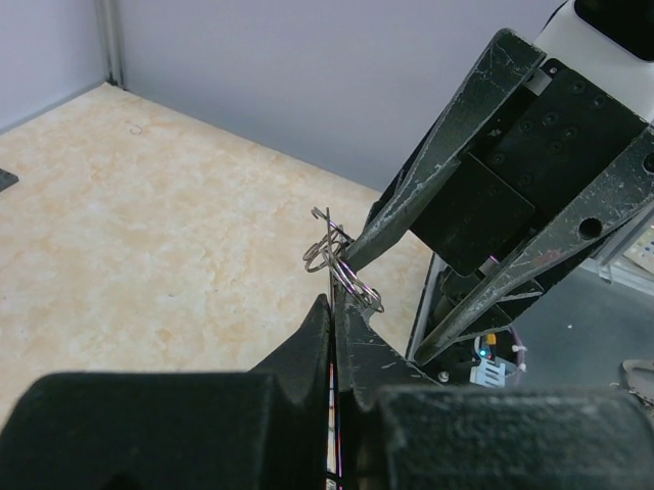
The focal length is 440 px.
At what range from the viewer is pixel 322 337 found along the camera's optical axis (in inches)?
4.06

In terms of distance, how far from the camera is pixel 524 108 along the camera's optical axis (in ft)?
0.610

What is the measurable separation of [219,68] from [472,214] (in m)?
0.754

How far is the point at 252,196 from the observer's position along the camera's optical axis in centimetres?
72.4

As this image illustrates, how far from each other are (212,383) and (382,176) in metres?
0.840

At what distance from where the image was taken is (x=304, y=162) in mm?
821

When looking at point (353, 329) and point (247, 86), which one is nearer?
point (353, 329)

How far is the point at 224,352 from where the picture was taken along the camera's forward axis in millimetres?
520

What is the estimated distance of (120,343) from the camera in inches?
19.69

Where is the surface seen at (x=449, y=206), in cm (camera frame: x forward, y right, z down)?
(21.4, 5.9, -1.9)

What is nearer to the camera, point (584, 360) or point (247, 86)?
point (584, 360)

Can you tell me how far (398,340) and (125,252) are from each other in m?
0.381

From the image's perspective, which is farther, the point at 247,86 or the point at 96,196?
the point at 247,86

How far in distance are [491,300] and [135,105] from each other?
0.846 m

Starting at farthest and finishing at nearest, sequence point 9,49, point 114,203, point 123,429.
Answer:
point 9,49, point 114,203, point 123,429

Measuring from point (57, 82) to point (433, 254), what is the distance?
2.415 feet

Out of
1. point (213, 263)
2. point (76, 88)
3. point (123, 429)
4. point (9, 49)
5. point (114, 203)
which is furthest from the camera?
point (76, 88)

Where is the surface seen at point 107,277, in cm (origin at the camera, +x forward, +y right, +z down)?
(55.8, -27.5, 4.0)

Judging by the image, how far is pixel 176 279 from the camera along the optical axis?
22.76 inches

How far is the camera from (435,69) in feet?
2.311

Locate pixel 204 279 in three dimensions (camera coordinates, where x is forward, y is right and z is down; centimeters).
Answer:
(58.8, -16.1, 4.5)

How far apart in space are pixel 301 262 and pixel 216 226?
14.0 cm

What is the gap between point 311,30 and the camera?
73.2cm
